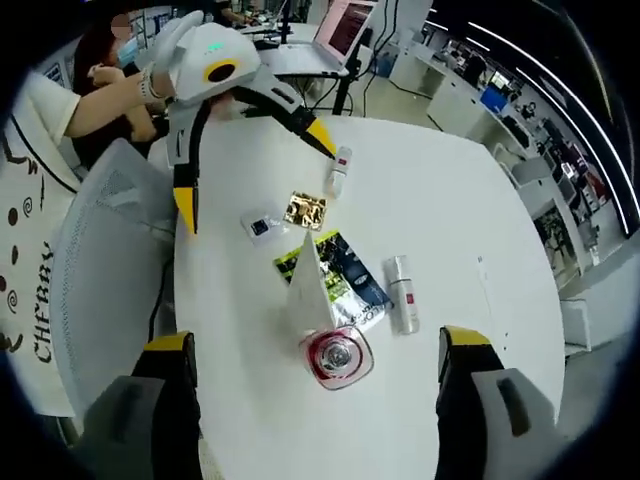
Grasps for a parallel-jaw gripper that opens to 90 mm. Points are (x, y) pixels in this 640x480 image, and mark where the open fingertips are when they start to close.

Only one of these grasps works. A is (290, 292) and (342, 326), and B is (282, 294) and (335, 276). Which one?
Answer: B

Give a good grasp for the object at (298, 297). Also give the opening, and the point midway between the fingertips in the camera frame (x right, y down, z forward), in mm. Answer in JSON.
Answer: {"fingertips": [[287, 331], [362, 304]], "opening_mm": 54, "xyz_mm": [6, 50, 130]}

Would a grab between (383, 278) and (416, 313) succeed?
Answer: Yes

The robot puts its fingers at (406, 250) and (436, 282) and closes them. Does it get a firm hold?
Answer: No

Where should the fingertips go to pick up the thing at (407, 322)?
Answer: [[382, 303], [416, 295]]

